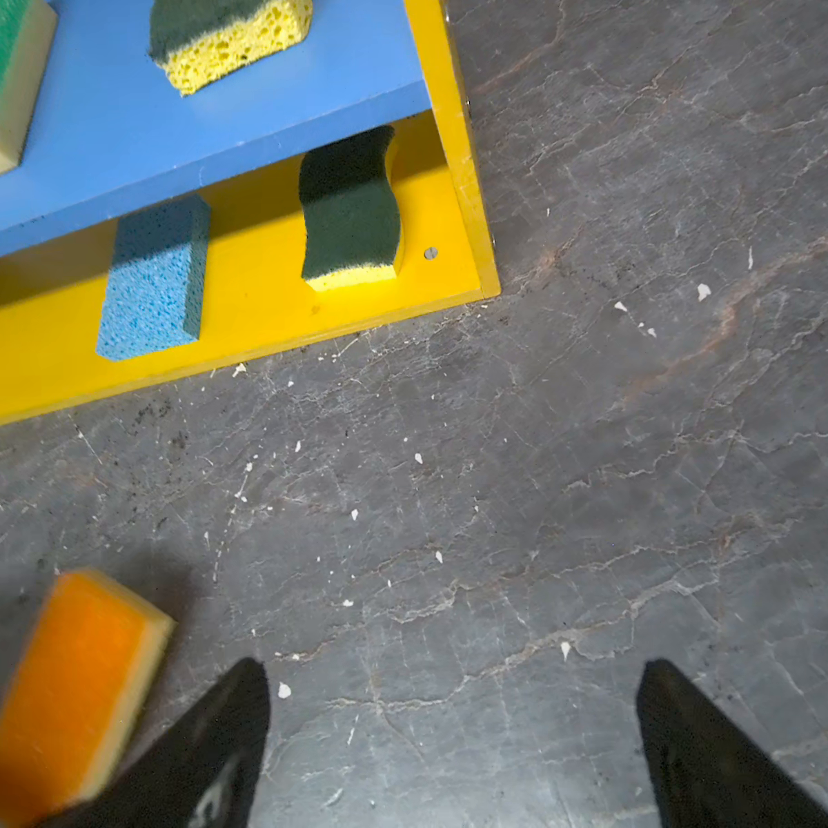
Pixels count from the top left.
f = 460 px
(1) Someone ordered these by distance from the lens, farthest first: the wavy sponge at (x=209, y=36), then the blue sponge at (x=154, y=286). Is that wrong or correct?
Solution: wrong
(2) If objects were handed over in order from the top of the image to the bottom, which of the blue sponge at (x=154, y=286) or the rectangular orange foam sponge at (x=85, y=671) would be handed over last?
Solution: the rectangular orange foam sponge
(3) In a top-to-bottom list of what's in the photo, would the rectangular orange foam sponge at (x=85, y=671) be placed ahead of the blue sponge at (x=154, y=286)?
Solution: no
